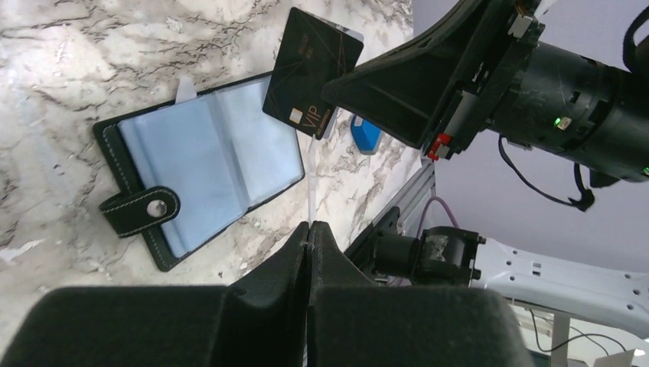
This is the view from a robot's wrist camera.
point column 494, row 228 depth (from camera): 71.5 centimetres
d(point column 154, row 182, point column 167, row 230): 3.4 centimetres
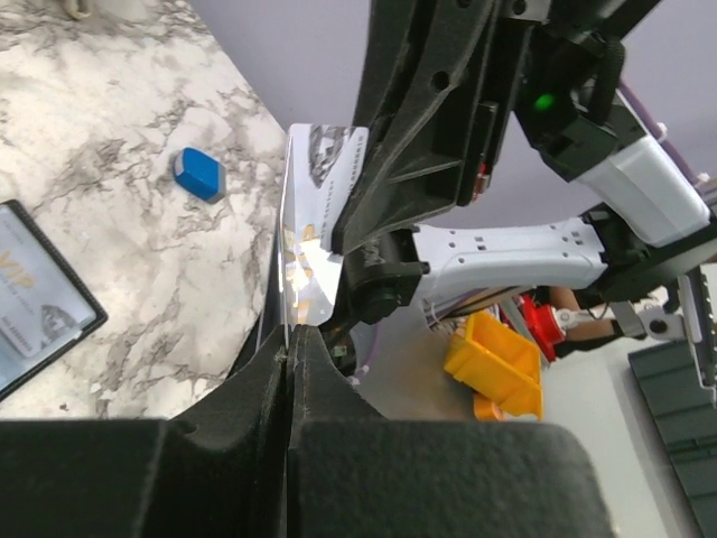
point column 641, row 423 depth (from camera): 239.7 centimetres
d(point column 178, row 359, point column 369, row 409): 33.4 centimetres
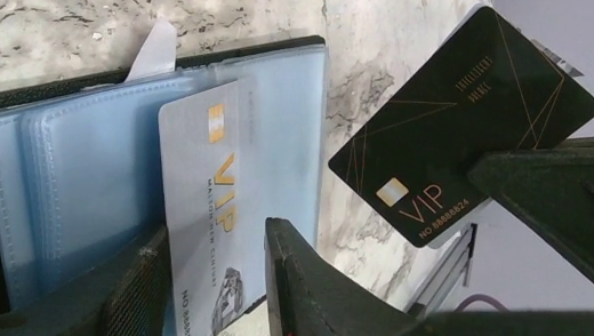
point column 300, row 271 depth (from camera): 10.1 centimetres
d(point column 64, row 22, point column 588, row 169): 17.1 centimetres
